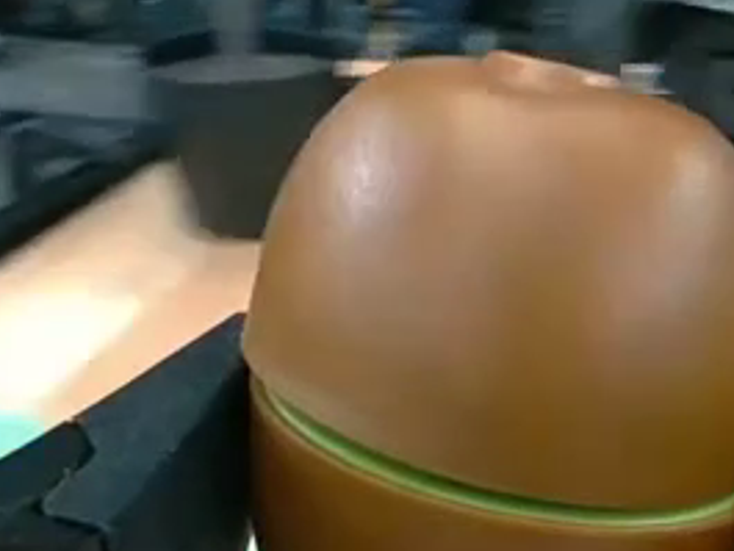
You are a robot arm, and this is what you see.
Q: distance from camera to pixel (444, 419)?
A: 7.2 centimetres
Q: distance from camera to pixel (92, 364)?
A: 40.8 centimetres
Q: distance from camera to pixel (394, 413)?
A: 7.4 centimetres
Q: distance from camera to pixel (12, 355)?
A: 41.6 centimetres
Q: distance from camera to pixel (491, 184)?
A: 7.3 centimetres
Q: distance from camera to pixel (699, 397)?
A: 7.3 centimetres
